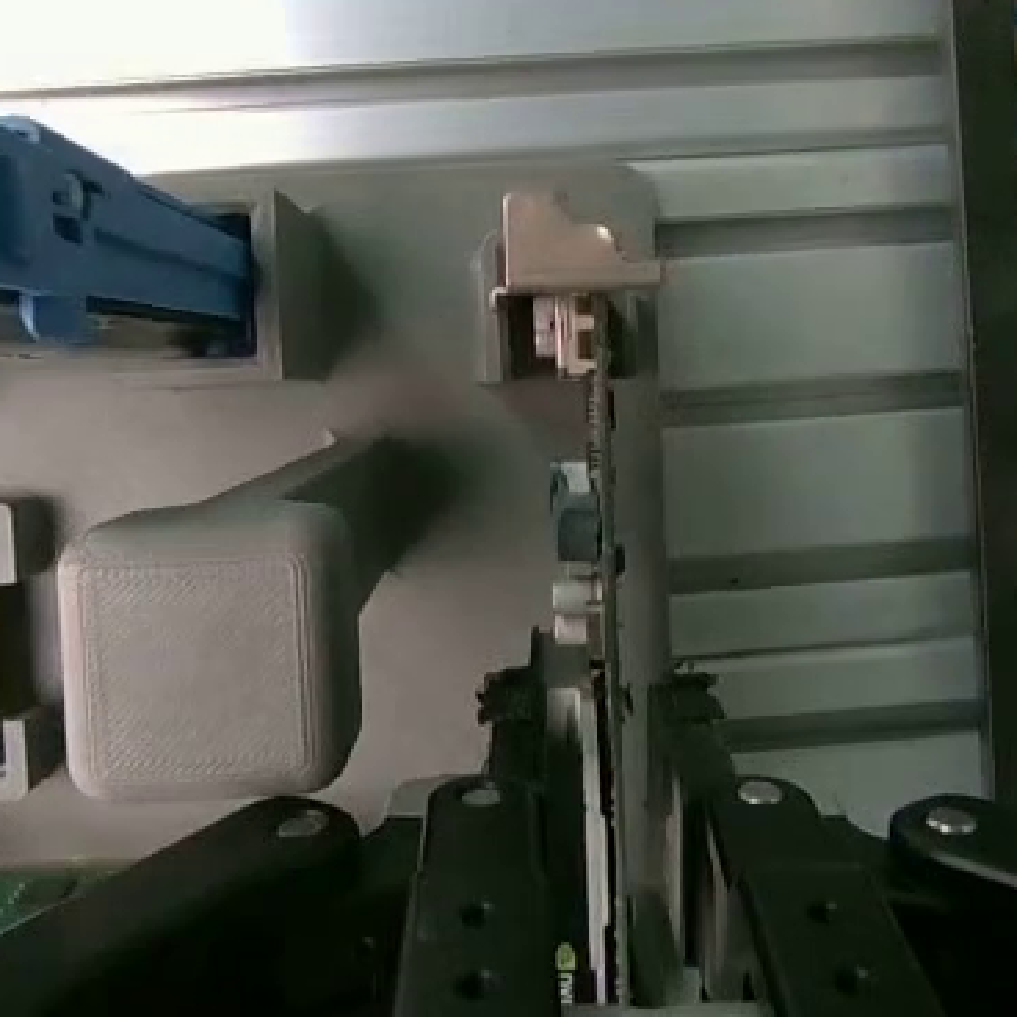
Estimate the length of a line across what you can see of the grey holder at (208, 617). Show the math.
Real size ≈ 3.0 cm
Edge pixels: (62, 634), (357, 616)
Apparent size = sqrt((357 - 62)^2 + (634 - 616)^2) = 296 px
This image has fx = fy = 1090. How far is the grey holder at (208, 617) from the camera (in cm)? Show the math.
Distance from the camera = focal length * real size / apparent size = 1090 * 3.0 / 296 = 11.0 cm
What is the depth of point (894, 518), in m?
0.259
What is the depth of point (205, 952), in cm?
8.7
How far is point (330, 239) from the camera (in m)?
0.248
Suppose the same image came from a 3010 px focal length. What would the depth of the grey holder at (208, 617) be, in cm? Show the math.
Distance from the camera = focal length * real size / apparent size = 3010 * 3.0 / 296 = 30.5 cm
